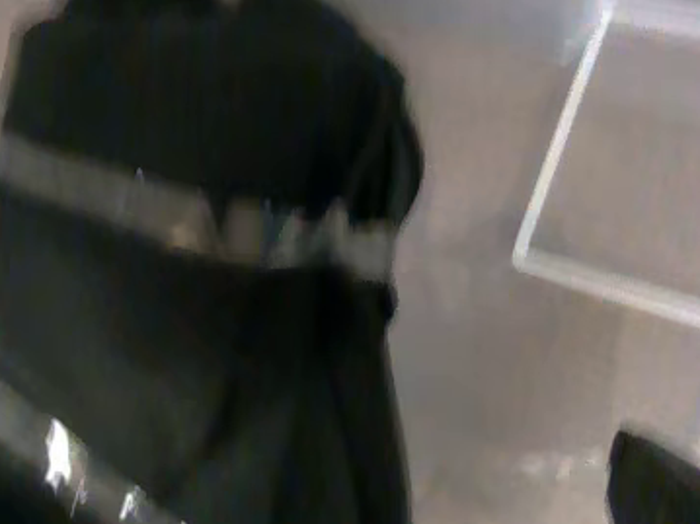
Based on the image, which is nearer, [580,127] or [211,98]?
[211,98]

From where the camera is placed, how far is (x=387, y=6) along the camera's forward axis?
203 mm

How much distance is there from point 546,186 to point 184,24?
11.3cm

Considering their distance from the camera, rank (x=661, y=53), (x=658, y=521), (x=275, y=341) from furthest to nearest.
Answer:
(x=661, y=53), (x=275, y=341), (x=658, y=521)

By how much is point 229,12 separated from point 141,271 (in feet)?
0.227

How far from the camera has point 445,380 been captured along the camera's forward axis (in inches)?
7.96

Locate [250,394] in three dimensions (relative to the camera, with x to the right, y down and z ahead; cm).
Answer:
(-2.2, 2.9, 13.9)

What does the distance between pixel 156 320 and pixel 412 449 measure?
0.098 m

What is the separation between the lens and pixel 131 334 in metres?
0.147

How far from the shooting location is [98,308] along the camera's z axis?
0.150m

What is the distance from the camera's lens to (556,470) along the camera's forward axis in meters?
0.197

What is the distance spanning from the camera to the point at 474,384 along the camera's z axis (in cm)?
20.1

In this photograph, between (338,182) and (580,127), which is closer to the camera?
(338,182)

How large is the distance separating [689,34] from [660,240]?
0.188ft

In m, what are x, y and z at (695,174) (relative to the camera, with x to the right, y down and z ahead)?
(0.093, -0.024, 0.188)

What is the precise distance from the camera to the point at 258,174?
143mm

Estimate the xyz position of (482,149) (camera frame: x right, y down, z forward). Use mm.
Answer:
(39, -34, 199)

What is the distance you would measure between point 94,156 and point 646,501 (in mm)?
136

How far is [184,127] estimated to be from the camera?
149 mm

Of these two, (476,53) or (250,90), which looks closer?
(250,90)

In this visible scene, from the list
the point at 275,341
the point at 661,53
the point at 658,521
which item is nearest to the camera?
the point at 658,521

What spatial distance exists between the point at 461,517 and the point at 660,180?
0.375 feet

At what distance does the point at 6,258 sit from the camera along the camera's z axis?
0.160 metres
